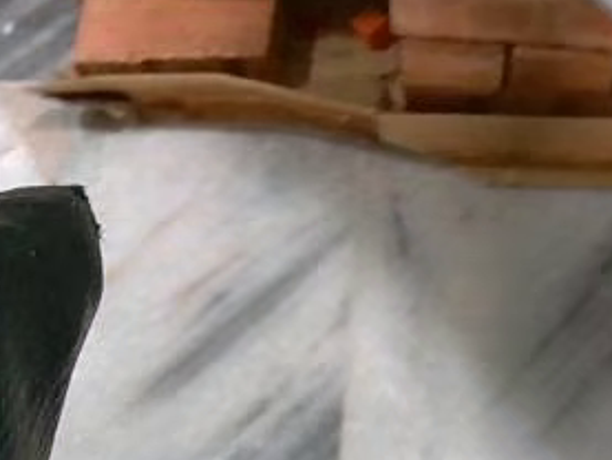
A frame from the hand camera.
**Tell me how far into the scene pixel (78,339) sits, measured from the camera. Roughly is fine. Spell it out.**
Ten centimetres

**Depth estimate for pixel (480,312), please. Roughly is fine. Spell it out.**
Eighty-two centimetres

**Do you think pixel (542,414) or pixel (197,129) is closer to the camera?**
Pixel (542,414)

